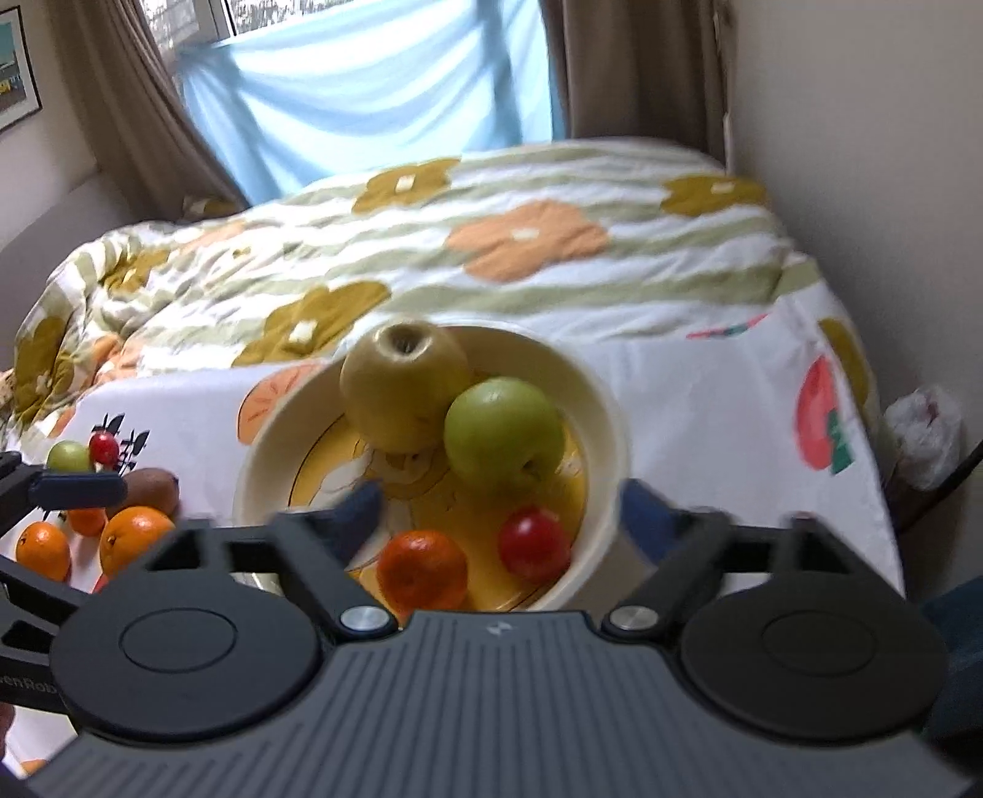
how wide would u say the green apple at pixel (x=504, y=429) is
(Unit: centimetres) Tell me briefly.
=> It's about 5.5 centimeters across.
Tell me the distance from the camera to the red tomato at pixel (x=533, y=544). (Unit: centimetres) Tell me briefly.
=> Roughly 17.8 centimeters from the viewpoint.
Can you measure the cream bowl at pixel (x=590, y=393) to the mandarin at pixel (x=422, y=568) in centimetres? Tell me briefly.
=> I get 11.6 centimeters.
Can you tell me whether the green apple at pixel (x=504, y=429) or the kiwi at pixel (x=151, y=488) is closer to the camera? Tell me briefly.
=> The green apple is the nearer one.
Distance from camera: which is greater, the cream bowl at pixel (x=590, y=393) or the mandarin at pixel (x=422, y=568)? Tell me briefly.
=> The cream bowl, I'd say.
Please tell me the depth of the big yellow apple at pixel (x=403, y=387) as seen from the camera. (Unit: centimetres) Tell me briefly.
=> Its depth is about 21.6 centimeters.
